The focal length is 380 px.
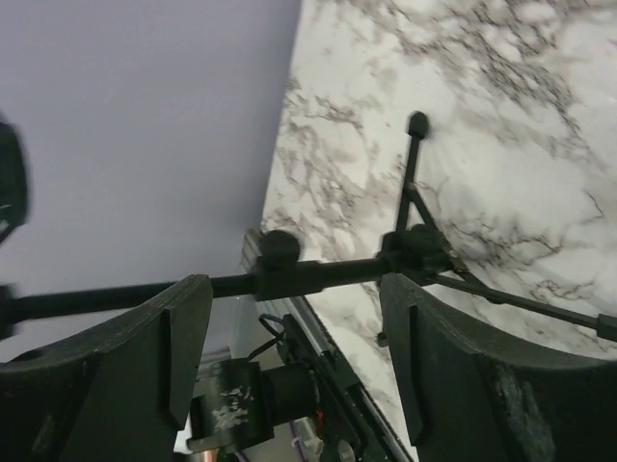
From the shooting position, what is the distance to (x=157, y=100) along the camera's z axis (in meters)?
0.483

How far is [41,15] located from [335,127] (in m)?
0.330

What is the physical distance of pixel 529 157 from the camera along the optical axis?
0.735 feet

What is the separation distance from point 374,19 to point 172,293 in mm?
325

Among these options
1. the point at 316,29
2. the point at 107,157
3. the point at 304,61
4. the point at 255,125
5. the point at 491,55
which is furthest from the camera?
the point at 255,125

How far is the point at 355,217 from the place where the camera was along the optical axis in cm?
38.1

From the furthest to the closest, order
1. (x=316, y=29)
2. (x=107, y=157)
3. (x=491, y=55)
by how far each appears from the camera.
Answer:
(x=107, y=157)
(x=316, y=29)
(x=491, y=55)

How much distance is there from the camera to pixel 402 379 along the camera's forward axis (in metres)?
0.116

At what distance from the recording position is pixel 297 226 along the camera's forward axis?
49.5 cm

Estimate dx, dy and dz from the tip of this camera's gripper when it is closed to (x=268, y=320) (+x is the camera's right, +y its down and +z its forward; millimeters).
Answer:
(-58, 111, 421)

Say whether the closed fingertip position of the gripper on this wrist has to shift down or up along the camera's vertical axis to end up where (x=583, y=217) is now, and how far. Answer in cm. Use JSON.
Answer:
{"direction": "up", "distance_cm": 2.8}

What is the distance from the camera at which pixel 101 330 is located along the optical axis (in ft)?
0.292

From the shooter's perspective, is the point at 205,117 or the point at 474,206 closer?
the point at 474,206

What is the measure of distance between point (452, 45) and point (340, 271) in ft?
0.611

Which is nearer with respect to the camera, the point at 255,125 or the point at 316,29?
the point at 316,29

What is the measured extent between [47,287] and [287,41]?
49.7 cm

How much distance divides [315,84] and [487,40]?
22.5 centimetres

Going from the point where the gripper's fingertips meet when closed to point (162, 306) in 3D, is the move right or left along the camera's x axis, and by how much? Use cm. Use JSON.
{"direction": "left", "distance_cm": 3.5}

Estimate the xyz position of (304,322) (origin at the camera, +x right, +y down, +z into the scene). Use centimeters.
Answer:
(-0.9, 11.7, 49.1)

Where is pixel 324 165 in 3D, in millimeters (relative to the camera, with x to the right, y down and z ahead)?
(15, -77, 429)

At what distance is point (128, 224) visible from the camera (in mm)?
557

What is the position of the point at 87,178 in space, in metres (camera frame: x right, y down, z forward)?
(-0.297, -0.072, 0.497)

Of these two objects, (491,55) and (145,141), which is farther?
(145,141)

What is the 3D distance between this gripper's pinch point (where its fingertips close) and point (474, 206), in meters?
0.166

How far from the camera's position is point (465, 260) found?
0.268 metres

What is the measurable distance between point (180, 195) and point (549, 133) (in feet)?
1.591

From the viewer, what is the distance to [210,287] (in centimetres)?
14.5
